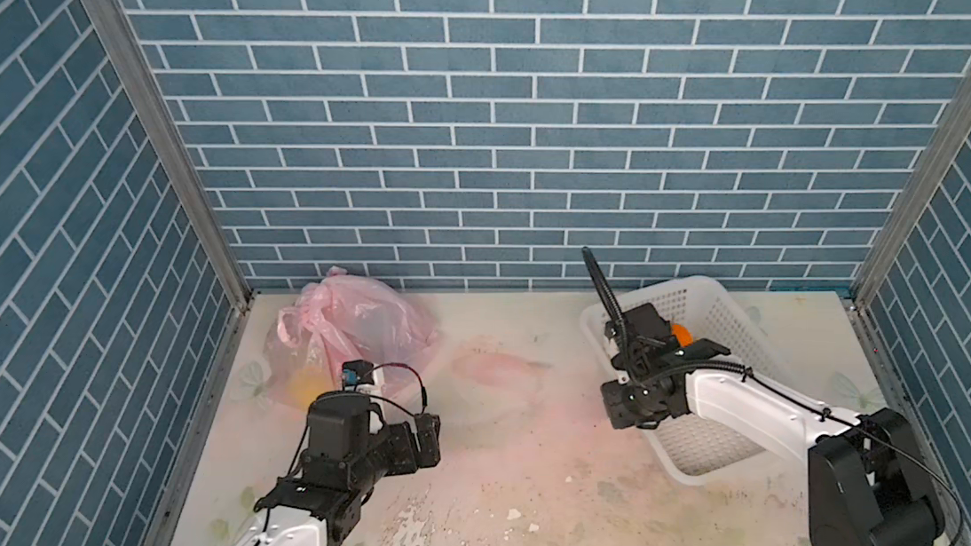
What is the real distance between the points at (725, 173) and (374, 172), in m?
0.582
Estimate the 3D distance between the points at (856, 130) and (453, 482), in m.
0.829
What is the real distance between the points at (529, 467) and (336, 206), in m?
0.558
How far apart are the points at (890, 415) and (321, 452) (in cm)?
53.8
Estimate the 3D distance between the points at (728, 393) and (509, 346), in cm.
55.7
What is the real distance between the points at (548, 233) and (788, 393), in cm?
64.9
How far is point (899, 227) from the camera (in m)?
1.147
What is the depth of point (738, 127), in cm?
101.3
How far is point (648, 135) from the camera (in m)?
1.025
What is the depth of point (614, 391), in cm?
89.7
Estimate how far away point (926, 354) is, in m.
1.097
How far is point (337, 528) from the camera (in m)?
0.636
